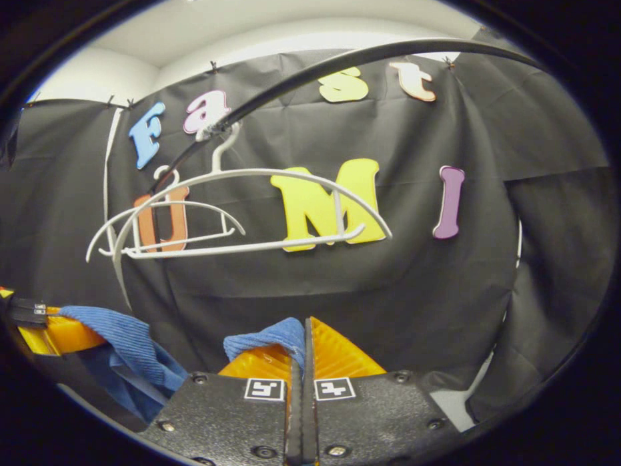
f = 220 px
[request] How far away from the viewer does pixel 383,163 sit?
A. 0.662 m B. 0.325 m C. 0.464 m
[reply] A
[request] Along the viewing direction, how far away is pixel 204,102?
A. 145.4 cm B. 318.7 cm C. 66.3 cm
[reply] C
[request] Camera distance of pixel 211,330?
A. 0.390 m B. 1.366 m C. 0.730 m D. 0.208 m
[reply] C
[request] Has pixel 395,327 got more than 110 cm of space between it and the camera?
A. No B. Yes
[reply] A
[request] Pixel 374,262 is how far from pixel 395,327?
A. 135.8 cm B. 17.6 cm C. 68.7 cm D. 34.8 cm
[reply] D
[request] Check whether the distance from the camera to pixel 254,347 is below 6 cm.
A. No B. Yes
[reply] A
